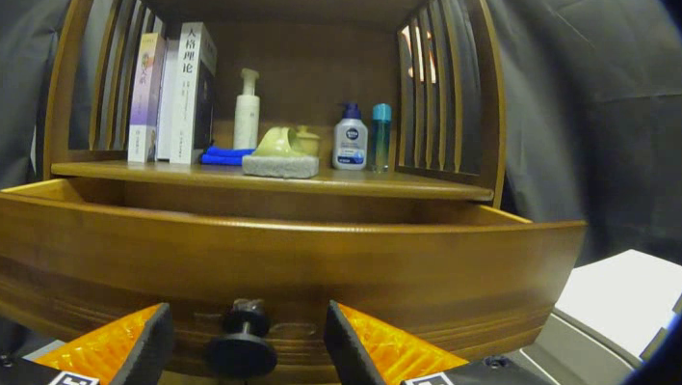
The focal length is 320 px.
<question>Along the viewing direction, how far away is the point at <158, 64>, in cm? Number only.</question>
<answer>40.0</answer>
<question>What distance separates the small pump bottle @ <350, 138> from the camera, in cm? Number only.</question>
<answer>57.3</answer>
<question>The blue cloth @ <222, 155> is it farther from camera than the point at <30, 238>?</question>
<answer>Yep.</answer>
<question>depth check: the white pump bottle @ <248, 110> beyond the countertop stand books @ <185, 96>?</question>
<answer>Yep.</answer>
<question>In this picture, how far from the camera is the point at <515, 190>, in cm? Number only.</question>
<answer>101.8</answer>
